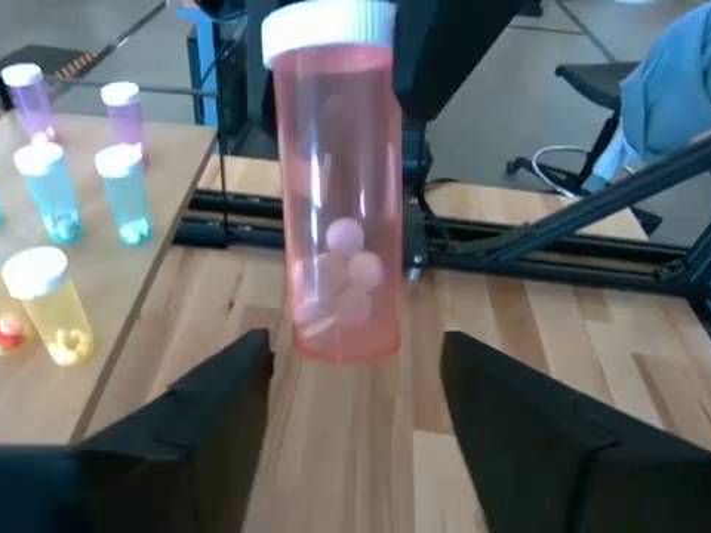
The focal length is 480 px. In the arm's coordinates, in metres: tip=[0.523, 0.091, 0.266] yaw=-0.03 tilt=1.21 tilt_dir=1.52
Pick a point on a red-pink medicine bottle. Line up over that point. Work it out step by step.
Red-pink medicine bottle: at (341, 208)
Going straight down, the gripper lands at: (365, 354)
Offset right in the picture ≈ -0.008 m
Offset up in the picture ≈ 0.002 m
Picture right, in the arm's axes = (cos(yaw), sin(yaw)) = (cos(-0.03), sin(-0.03)) = (1.000, -0.030)
Picture up, in the arm's axes = (-sin(yaw), cos(yaw)) = (0.030, 1.000)
Move = offset right * picture right + offset up * picture up = -0.008 * (1.000, -0.030) + 0.002 * (0.030, 1.000) = (-0.008, 0.002) m
Goal = tip + move = (0.523, 0.091) + (-0.008, 0.002) = (0.515, 0.093) m
Distance to move = sqrt((-0.008)^2 + 0.002^2) = 0.008 m
Lined up already (within 0.02 m)? 0.008 < 0.02, so yes
